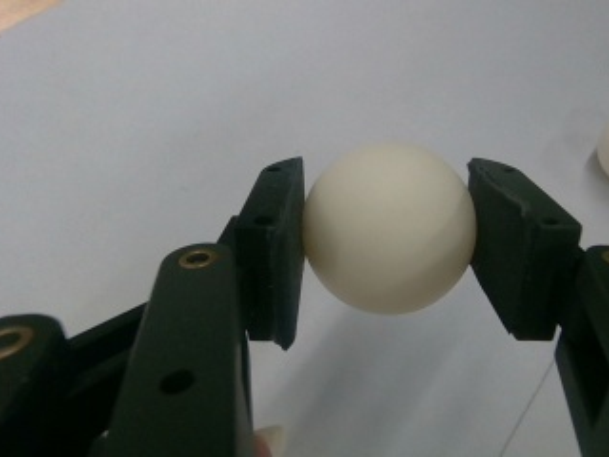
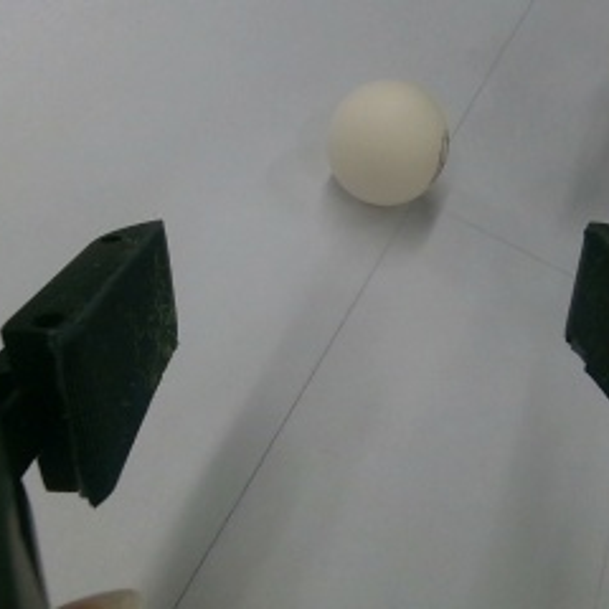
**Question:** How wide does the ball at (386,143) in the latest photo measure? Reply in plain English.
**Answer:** Maybe 3.8 centimeters.

